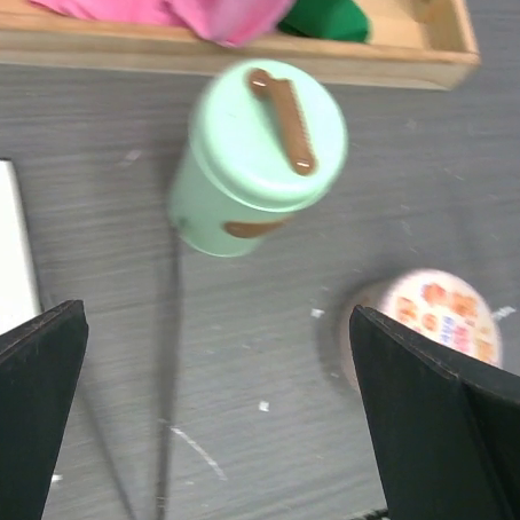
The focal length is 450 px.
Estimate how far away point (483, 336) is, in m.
0.41
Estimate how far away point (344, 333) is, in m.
0.46
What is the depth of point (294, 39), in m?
0.47
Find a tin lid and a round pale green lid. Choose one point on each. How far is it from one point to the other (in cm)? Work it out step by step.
Tin lid: pixel (431, 300), depth ≈ 40.9 cm
Round pale green lid: pixel (247, 163), depth ≈ 29.0 cm
Offset across the image ≈ 20.0 cm
Depth offset = 40.9 - 29.0 = 11.9 cm
Distance = √(offset across the image² + depth offset²) = √(20.0² + 11.9²) = 23.3 cm
